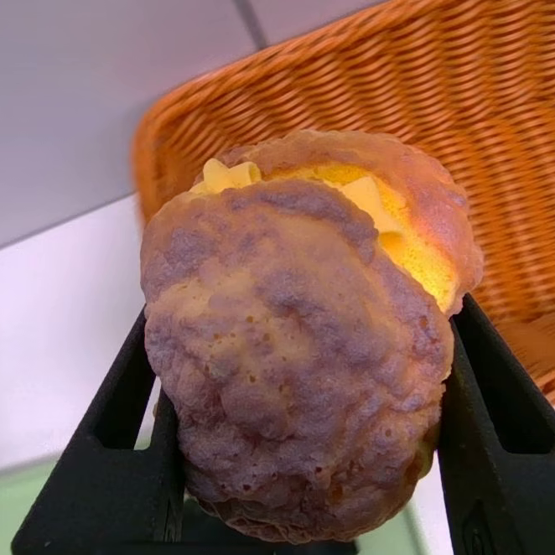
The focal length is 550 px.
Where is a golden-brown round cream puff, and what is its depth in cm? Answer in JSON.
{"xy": [301, 335], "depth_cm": 8.2}
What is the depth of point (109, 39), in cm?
25.0
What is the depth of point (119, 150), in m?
0.34
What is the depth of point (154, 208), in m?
0.28
